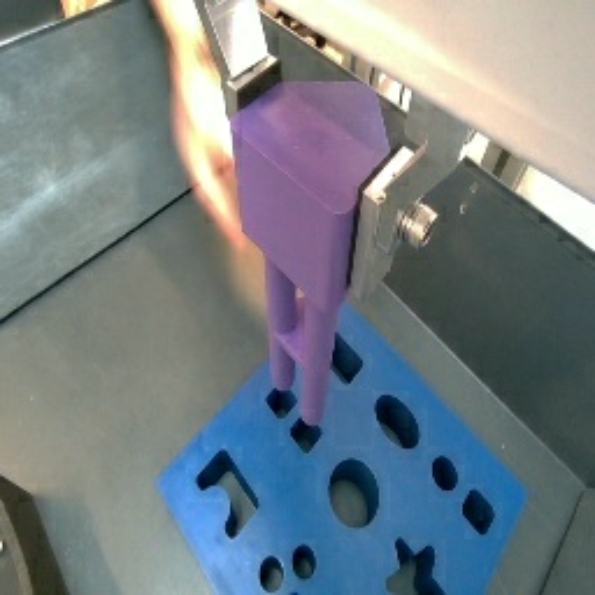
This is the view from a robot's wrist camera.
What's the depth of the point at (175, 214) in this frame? It's roughly 51.5 cm from the lens.
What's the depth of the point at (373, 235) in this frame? It's roughly 11.4 cm from the lens.
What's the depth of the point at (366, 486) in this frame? It's roughly 33.3 cm from the lens.
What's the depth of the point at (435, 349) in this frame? It's roughly 42.8 cm from the lens.
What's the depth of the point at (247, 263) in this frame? It's roughly 47.8 cm from the lens.
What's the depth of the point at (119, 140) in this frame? It's roughly 47.6 cm from the lens.
